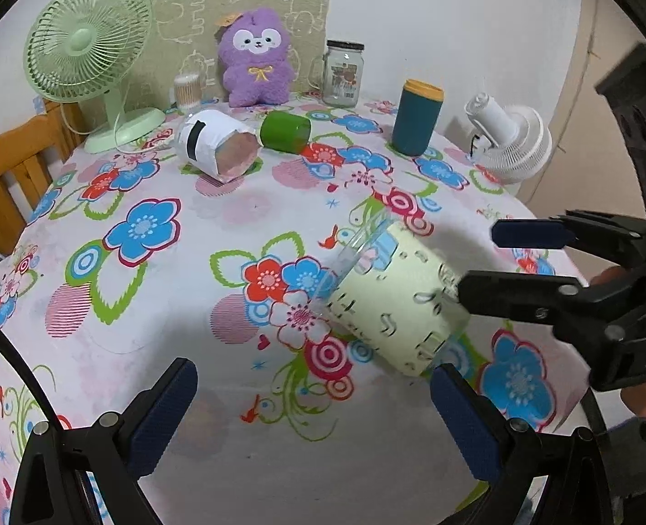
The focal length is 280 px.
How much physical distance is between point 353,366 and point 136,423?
12.7 centimetres

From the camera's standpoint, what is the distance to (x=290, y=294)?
19.3 cm

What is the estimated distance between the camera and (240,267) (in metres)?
0.205

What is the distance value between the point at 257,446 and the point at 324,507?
0.164ft

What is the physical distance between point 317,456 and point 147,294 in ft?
0.529

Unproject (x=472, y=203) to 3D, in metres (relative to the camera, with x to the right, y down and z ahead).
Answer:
(0.187, -0.076, 0.309)

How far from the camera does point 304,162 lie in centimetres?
31.9

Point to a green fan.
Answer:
[90, 54]

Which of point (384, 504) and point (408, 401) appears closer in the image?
point (384, 504)

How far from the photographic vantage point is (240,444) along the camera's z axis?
0.123 metres

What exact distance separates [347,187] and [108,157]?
1.235 feet

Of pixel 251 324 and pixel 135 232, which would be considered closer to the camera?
pixel 251 324

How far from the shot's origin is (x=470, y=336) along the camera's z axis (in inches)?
7.22

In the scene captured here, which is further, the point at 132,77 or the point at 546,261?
the point at 132,77

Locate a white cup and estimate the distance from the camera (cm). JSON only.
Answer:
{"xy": [214, 147], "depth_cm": 23.0}

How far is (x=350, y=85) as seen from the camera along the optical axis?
46.5cm

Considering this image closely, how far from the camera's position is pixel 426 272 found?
13.2 centimetres

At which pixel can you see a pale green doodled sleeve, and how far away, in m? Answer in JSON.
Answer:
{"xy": [394, 302], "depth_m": 0.130}

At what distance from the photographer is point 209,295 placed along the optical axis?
186 mm

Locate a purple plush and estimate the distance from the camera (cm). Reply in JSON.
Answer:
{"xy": [257, 65], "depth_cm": 41.4}

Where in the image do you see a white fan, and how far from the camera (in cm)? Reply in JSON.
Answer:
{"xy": [514, 140], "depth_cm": 60.7}

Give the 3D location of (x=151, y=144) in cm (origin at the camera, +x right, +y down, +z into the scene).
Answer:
(-26.5, -19.0, 35.1)

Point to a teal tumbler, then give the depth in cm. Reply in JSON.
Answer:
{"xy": [416, 117], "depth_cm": 32.9}
